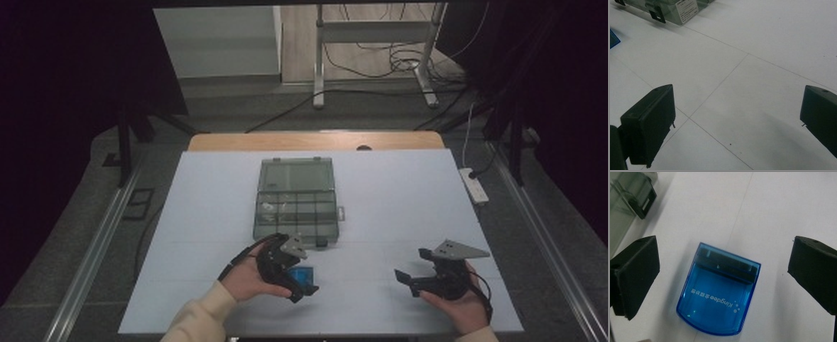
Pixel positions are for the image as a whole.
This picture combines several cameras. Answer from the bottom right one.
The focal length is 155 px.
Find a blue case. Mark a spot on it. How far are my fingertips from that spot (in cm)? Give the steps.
Where the fingertips would meet: pixel (721, 250), depth ≈ 10.8 cm
Blue case: pixel (718, 294), depth ≈ 11.0 cm
Forward = object depth − fingertip depth = 11.0 − 10.8 = 0.2 cm
Right of the fingertips ≈ -0.2 cm
Down from the fingertips ≈ 3.2 cm
Total distance = √(forward² + right² + down²) = √(0.2² + (-0.2)² + 3.2²) = 3.2 cm
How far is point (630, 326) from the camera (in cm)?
11.5
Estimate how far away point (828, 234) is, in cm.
15.8
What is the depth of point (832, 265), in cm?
6.7
